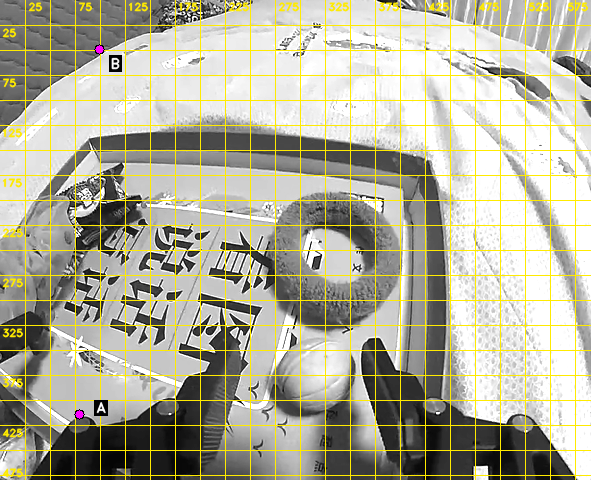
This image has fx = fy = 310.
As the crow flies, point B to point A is 933 mm.
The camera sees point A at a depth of 123 mm.
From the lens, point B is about 628 mm away.
